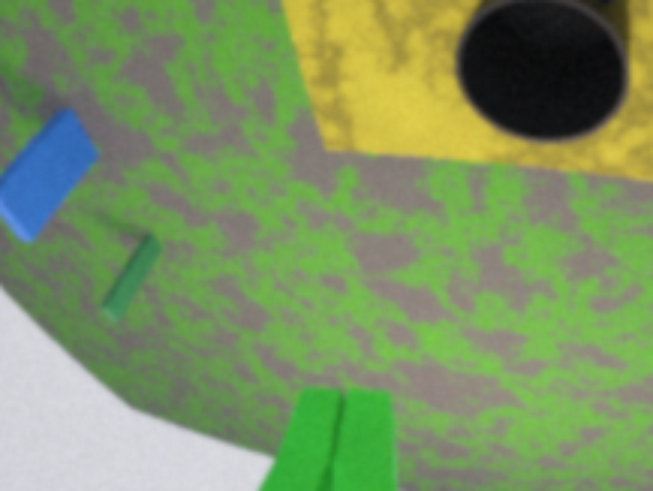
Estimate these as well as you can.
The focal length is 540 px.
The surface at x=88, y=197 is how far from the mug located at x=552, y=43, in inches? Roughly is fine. Around 90 in, point to point.
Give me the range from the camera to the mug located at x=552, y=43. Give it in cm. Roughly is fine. 33 cm or so.
